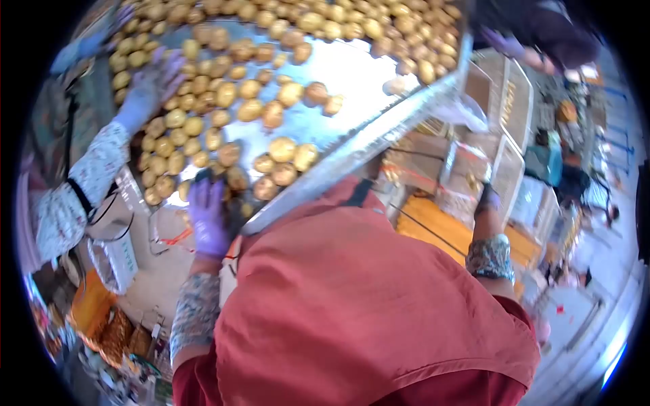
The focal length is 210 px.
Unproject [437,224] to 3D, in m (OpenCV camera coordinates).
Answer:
(0.673, 0.085, 1.256)

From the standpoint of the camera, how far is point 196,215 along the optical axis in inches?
12.04

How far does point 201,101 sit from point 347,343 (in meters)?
0.431

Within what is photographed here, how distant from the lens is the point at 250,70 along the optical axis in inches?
12.22

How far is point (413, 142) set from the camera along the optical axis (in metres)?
1.055

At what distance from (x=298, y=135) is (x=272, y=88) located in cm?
11.4

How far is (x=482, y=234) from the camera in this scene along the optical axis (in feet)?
1.117

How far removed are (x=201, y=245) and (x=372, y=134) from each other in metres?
0.372

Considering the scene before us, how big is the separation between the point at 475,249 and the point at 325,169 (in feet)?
1.076

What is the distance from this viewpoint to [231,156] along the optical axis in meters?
0.345

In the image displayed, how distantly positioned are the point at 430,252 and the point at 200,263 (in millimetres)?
369

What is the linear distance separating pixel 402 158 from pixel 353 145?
0.788 meters

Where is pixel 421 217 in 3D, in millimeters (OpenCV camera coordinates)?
(555, 34, 1260)

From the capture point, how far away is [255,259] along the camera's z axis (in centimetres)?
25.0

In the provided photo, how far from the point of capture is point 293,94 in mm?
327

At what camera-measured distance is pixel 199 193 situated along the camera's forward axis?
300mm

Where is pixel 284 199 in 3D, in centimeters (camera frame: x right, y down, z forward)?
(-9.3, -2.4, 37.9)

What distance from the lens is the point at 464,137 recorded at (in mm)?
954
